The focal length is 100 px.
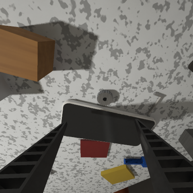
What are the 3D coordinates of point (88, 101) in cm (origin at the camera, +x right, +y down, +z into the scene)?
(-1.1, 0.7, 15.1)

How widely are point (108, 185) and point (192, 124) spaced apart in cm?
30.0

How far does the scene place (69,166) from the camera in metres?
0.248

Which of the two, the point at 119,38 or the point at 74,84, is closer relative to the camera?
the point at 119,38

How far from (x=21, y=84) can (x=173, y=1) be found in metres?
0.192

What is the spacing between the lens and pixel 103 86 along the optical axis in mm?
137

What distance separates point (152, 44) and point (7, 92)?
187 millimetres

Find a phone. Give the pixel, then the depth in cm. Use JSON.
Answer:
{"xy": [101, 123], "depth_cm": 16.1}

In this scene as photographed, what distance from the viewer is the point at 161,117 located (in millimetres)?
161

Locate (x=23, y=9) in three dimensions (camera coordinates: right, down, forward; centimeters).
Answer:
(-6.6, -8.1, 10.1)

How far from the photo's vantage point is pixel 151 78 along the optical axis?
0.127 metres

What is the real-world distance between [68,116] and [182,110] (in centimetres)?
18.7

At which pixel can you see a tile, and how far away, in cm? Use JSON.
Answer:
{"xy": [93, 148], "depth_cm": 20.5}

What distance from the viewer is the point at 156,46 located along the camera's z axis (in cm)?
10.7

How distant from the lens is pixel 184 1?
0.086 m

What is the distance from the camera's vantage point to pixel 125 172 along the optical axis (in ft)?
0.806

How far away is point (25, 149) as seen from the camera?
0.215m

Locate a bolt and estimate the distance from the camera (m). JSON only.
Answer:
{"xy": [136, 161], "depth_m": 0.214}

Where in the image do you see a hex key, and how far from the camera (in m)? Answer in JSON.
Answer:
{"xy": [156, 102], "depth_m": 0.142}

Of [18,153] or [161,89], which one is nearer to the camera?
[161,89]

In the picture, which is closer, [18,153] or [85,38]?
[85,38]

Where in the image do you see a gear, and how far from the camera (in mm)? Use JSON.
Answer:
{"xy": [105, 100], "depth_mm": 141}

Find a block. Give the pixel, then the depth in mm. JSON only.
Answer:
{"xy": [19, 51], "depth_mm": 87}
